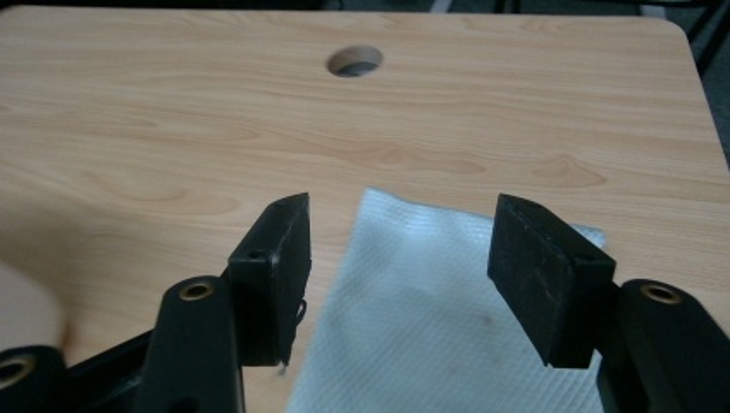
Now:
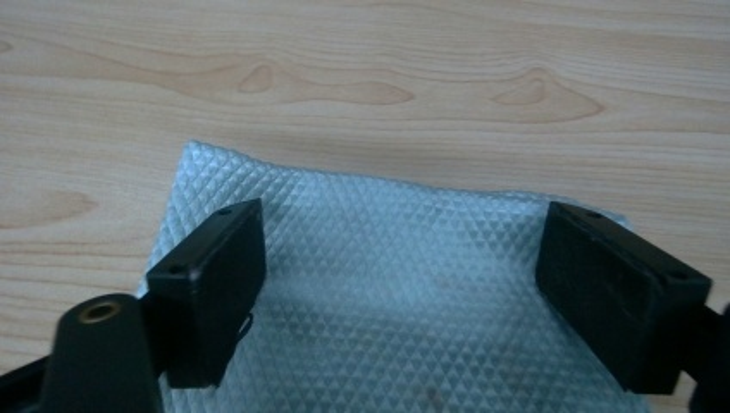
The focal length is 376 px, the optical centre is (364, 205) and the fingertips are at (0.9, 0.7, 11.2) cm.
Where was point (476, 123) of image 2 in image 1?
[521, 186]
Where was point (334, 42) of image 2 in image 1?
[438, 136]
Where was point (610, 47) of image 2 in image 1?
[615, 143]
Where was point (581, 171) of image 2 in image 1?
[585, 216]
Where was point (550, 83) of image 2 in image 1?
[571, 164]
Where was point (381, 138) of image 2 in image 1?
[464, 192]
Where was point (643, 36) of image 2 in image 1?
[639, 137]
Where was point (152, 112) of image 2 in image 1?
[335, 172]
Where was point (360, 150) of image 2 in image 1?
[452, 197]
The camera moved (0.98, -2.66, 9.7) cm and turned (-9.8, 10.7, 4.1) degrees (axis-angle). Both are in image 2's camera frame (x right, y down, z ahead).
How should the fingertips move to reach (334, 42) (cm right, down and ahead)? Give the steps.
Same point in image 1: (438, 136)
Lens distortion: small
Corrected for the turn = (438, 136) rotated by (9.8, -10.7, -4.1) degrees = (361, 66)
Shift in x = 361 − 334 = 27 px
Pixels from centre = 361 − 364 = -3 px
Depth = (focal length × move right − pixels from centre × move ahead) / shift = (376 × 0.98 − (-3) × 9.7) / 27 = (368.48 − (-29.1)) / 27 = 397.58 / 27 = 14.7 cm
Right of the camera = (x − centre x) × depth / focal length = (334 − 364) × 14.7 / 376 = -1.2 cm
Down from the camera = (y − centre y) × depth / focal length = (42 − 205) × 14.7 / 376 = -6.4 cm
From the fingertips = (right, down, depth) − fingertips = (-1.2, -6.4, 14.7) − (0.9, 0.7, 11.2) = (-2.1, -7.1, 3.5) cm
If I closed now, would that point be between the fingertips? no
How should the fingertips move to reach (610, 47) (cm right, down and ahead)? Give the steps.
Same point in image 1: (615, 143)
Lens distortion: small
Corrected for the turn = (615, 143) rotated by (9.8, -10.7, -4.1) degrees = (525, 69)
Shift in x = 525 − 610 = -85 px
Pixels from centre = 525 − 364 = 161 px
Depth = (focal length × move right − pixels from centre × move ahead) / shift = (376 × 0.98 − 161 × 9.7) / (-85) = (368.48 − 1561.7) / (-85) = -1193.22 / (-85) = 14.0 cm
Right of the camera ≈ 9.3 cm
Down from the camera ≈ -6.0 cm
From the fingertips = (right, down, depth) − fingertips = (9.3, -6.0, 14.0) − (0.9, 0.7, 11.2) = (8.4, -6.7, 2.8) cm
If I closed now, would that point be between the fingertips? no
